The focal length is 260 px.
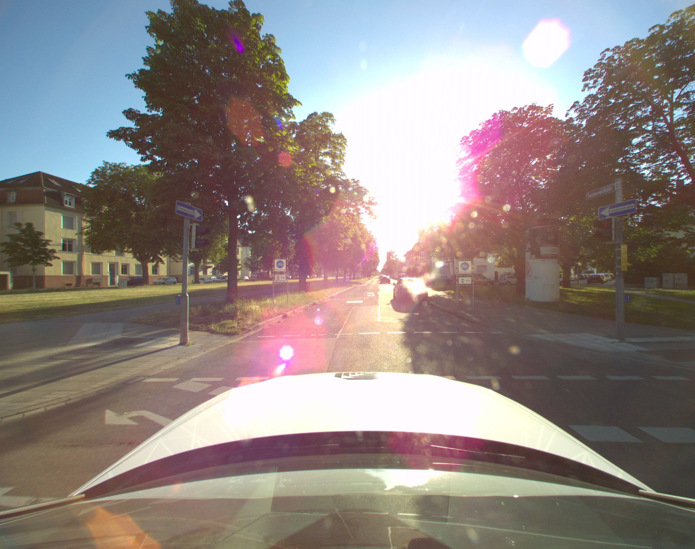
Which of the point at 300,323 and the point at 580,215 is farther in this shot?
the point at 580,215

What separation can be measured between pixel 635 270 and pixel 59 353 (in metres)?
44.3

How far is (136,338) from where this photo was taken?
6748 millimetres

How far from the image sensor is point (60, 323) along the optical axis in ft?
28.2

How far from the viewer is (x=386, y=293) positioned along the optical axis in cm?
2453

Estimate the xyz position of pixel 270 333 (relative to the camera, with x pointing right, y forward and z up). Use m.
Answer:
(-2.47, 7.81, -1.78)

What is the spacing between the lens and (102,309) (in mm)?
12660

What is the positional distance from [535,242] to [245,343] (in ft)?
43.5

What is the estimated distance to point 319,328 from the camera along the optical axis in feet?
27.3

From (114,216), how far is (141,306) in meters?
25.6

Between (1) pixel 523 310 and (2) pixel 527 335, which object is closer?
(2) pixel 527 335

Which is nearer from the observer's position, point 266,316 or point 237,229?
point 266,316

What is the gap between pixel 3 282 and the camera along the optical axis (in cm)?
3158

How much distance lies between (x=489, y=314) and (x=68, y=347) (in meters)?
12.8

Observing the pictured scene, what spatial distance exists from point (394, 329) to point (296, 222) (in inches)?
687

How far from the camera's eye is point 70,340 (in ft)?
21.3

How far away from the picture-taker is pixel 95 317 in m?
9.90

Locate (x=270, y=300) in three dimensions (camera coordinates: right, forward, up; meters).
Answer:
(-4.81, 15.22, -1.61)

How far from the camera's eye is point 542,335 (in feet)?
22.7

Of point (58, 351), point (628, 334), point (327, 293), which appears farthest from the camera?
point (327, 293)

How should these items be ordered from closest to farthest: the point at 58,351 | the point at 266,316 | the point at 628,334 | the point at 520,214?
the point at 58,351 < the point at 628,334 < the point at 266,316 < the point at 520,214

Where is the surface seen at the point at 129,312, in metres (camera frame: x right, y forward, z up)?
(-9.43, 11.02, -1.67)

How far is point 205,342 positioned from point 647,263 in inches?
1586
